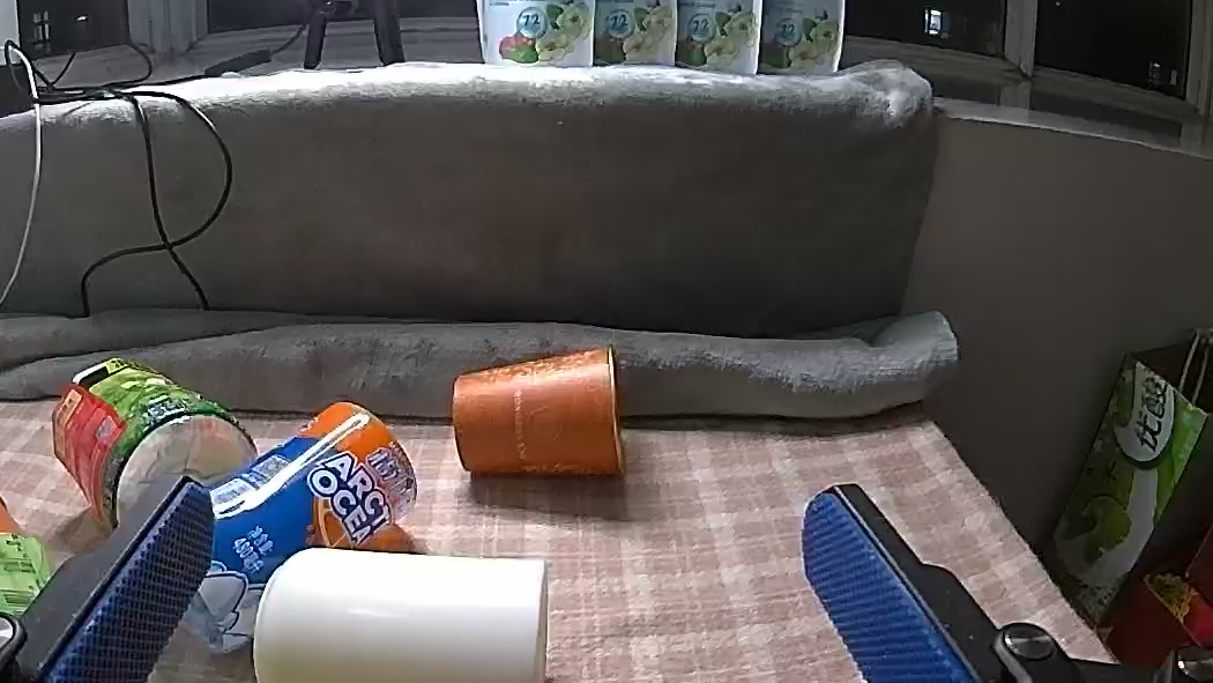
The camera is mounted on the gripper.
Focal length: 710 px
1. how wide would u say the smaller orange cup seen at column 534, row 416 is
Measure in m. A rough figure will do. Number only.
0.06
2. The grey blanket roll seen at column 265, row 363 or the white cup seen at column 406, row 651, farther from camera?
grey blanket roll
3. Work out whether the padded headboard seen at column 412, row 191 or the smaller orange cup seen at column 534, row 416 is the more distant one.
padded headboard
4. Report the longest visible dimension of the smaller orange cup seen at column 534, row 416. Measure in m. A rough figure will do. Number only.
0.08
